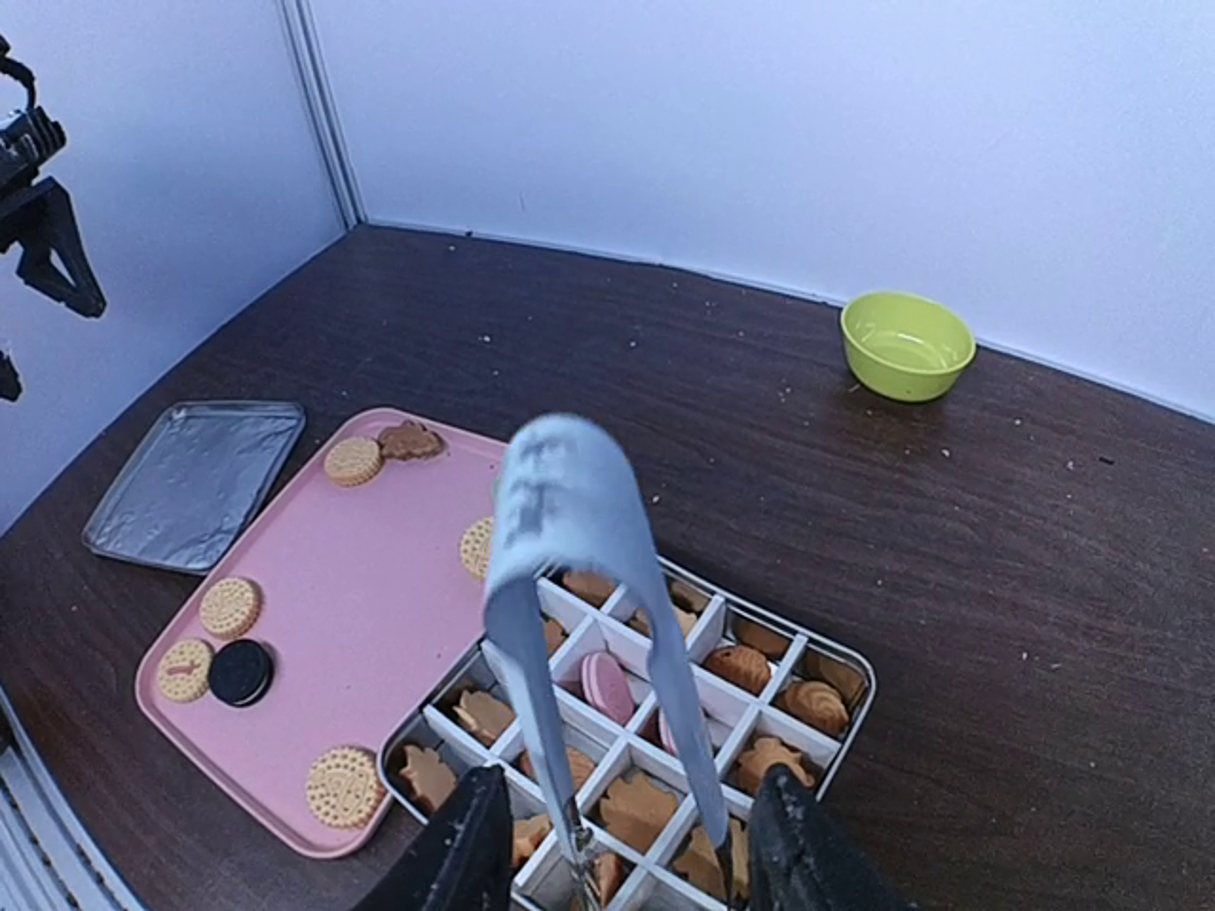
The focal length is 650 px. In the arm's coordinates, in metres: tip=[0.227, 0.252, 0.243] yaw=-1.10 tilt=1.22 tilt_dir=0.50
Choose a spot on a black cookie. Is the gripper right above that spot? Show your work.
Black cookie: at (242, 665)
Spot straight below the gripper: below the image
Gap right in the image ≈ -0.264 m
Gap up in the image ≈ 0.128 m
Image right, in the arm's axes = (cos(yaw), sin(yaw)) = (cos(-1.10), sin(-1.10)) = (0.454, -0.891)
Image up, in the arm's axes = (-sin(yaw), cos(yaw)) = (0.891, 0.454)
Move = gap right · image right + gap up · image up = -0.264 · (0.454, -0.891) + 0.128 · (0.891, 0.454) = (-0.006, 0.293) m
New position = tip + move = (0.227, 0.252) + (-0.006, 0.293) = (0.221, 0.545) m
Distance to move = √((-0.006)² + 0.293²) = 0.293 m
Lined up (within 0.02 m)? 0.293 ≥ 0.02, so no
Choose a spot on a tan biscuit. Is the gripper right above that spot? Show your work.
Tan biscuit: at (352, 464)
Spot straight below the gripper: below the image
Gap right in the image ≈ -0.227 m
Gap up in the image ≈ 0.301 m
Image right, in the arm's axes = (cos(yaw), sin(yaw)) = (cos(-1.10), sin(-1.10)) = (0.454, -0.891)
Image up, in the arm's axes = (-sin(yaw), cos(yaw)) = (0.891, 0.454)
Move = gap right · image right + gap up · image up = -0.227 · (0.454, -0.891) + 0.301 · (0.891, 0.454) = (0.165, 0.339) m
New position = tip + move = (0.227, 0.252) + (0.165, 0.339) = (0.392, 0.591) m
Distance to move = √(0.165² + 0.339²) = 0.377 m
Lined up (within 0.02 m)? 0.377 ≥ 0.02, so no
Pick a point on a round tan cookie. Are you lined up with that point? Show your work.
Round tan cookie: at (348, 792)
Spot straight below the gripper: below the image
Gap right in the image ≈ -0.168 m
Gap up in the image ≈ 0.055 m
Image right, in the arm's axes = (cos(yaw), sin(yaw)) = (cos(-1.10), sin(-1.10)) = (0.454, -0.891)
Image up, in the arm's axes = (-sin(yaw), cos(yaw)) = (0.891, 0.454)
Move = gap right · image right + gap up · image up = -0.168 · (0.454, -0.891) + 0.055 · (0.891, 0.454) = (-0.027, 0.175) m
New position = tip + move = (0.227, 0.252) + (-0.027, 0.175) = (0.200, 0.427) m
Distance to move = √((-0.027)² + 0.175²) = 0.177 m
Lined up (within 0.02 m)? 0.177 ≥ 0.02, so no
